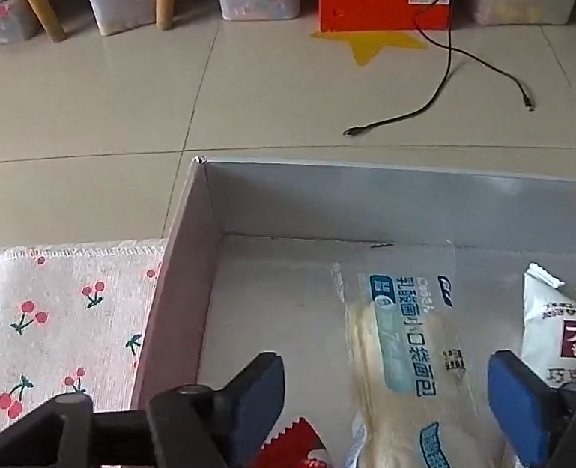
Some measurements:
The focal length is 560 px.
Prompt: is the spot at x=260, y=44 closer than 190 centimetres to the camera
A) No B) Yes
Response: B) Yes

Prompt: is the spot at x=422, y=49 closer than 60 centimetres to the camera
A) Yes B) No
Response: B) No

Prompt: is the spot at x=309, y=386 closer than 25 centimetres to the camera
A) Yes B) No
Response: A) Yes

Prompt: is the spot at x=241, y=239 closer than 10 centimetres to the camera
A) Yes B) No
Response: B) No

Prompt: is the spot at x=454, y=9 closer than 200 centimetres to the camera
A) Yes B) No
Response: A) Yes

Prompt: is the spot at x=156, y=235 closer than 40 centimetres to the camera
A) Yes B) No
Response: B) No

